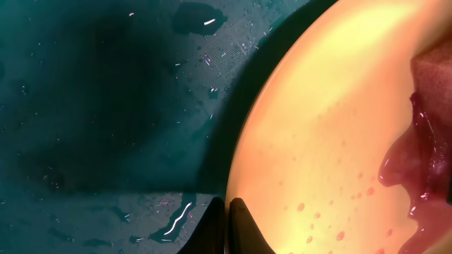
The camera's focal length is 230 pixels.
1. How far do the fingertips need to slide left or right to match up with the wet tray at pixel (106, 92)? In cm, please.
4.4 cm to the left
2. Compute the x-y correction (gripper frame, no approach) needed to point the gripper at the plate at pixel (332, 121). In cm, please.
5.1 cm to the right and 2.7 cm up
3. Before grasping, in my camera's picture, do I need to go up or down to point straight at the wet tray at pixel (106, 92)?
up
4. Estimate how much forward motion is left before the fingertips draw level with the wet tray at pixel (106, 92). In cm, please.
1.1 cm
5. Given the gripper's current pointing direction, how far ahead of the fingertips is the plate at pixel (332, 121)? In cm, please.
2.8 cm
